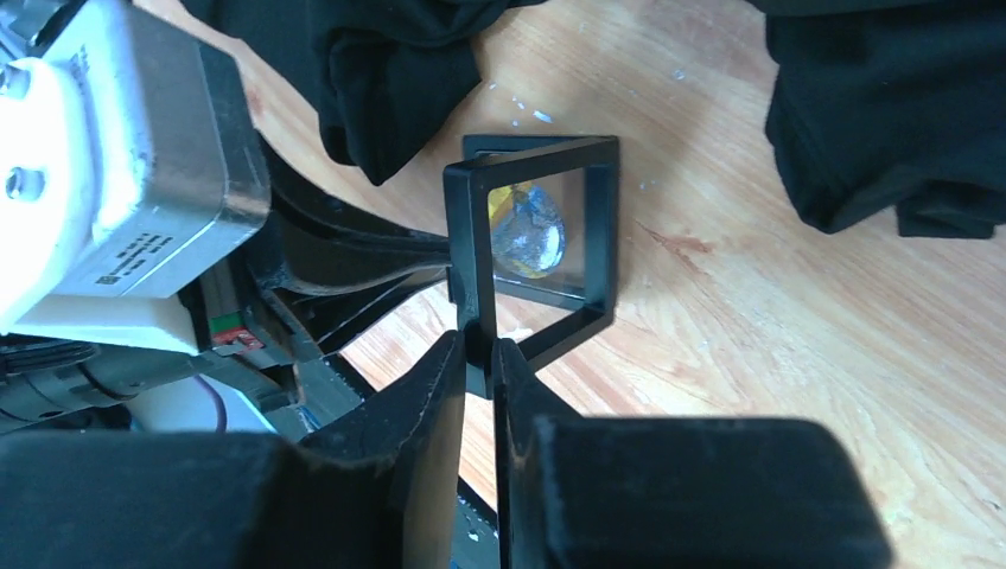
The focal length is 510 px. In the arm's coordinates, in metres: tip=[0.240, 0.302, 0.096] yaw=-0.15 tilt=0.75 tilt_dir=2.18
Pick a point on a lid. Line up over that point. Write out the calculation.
Lid: at (470, 255)
Going straight down, the gripper lands at: (575, 276)
Gap right in the image: about -0.002 m
Gap up in the image: about 0.026 m
Image right, in the arm's axes = (cos(yaw), sin(yaw)) = (cos(-0.15), sin(-0.15)) = (0.989, -0.149)
Image up, in the arm's axes = (-sin(yaw), cos(yaw)) = (0.149, 0.989)
Move = gap right * image right + gap up * image up = -0.002 * (0.989, -0.149) + 0.026 * (0.149, 0.989) = (0.002, 0.026) m
Target = tip + move = (0.240, 0.302) + (0.002, 0.026) = (0.242, 0.328) m
Length of the move = sqrt(0.002^2 + 0.026^2) = 0.026 m
Already lined up (within 0.02 m)? 0.026 >= 0.02, so no
